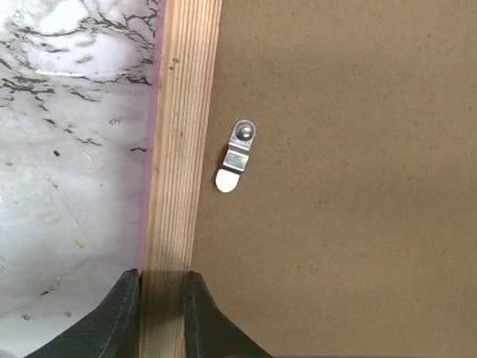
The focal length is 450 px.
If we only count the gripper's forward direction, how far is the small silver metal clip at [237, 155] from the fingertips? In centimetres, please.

3.6

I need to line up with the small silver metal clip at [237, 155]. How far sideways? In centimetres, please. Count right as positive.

2.5

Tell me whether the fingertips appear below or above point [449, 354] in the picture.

above

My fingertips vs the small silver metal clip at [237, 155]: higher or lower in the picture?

lower

